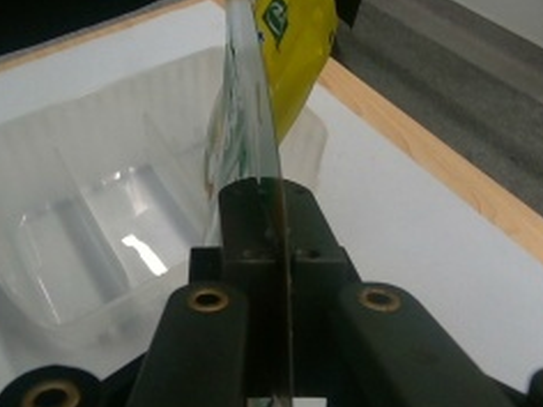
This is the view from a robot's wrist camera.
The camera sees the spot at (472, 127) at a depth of 149.3cm.
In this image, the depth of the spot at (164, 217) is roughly 40.8cm.
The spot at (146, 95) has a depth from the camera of 39.1cm.
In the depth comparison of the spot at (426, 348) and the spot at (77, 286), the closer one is the spot at (426, 348).
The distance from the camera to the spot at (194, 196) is 40.5cm.
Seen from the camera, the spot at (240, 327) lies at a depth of 6.6cm.
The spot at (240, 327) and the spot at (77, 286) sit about 33.2cm from each other.
